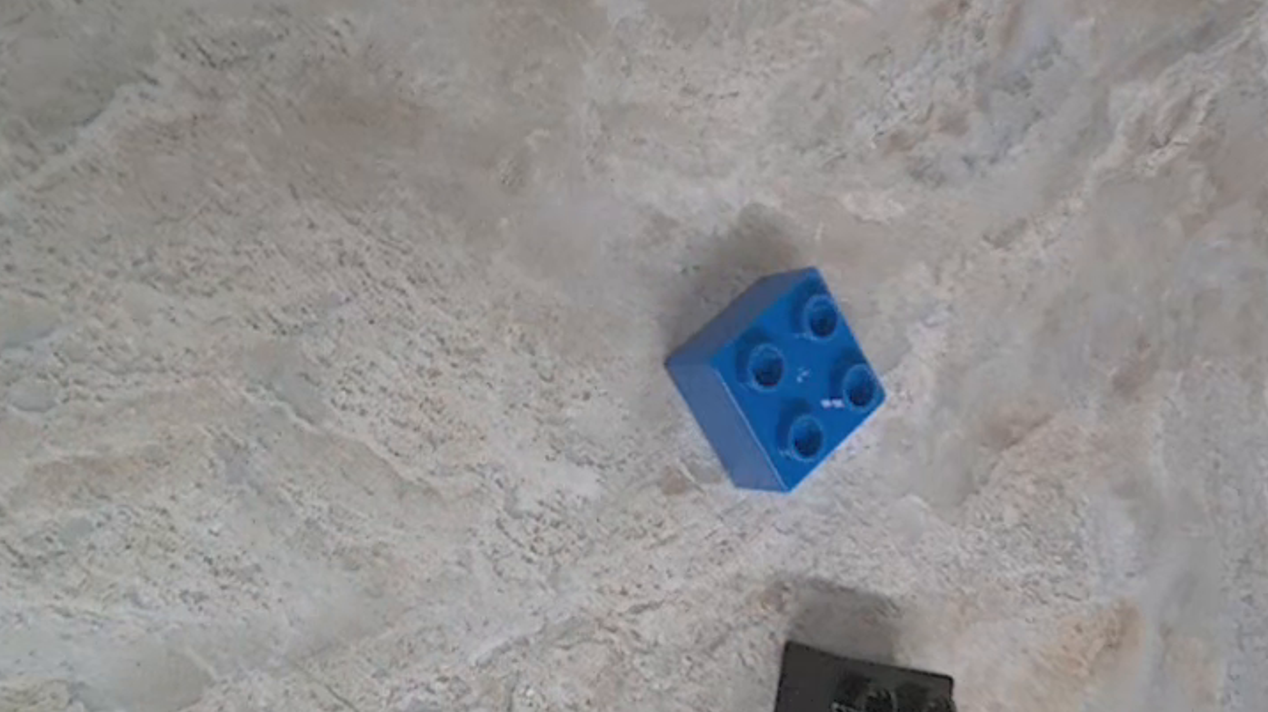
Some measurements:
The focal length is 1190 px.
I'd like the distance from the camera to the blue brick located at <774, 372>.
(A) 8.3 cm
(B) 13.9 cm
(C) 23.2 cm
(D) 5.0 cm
C
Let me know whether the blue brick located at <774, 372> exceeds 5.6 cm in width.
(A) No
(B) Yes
A
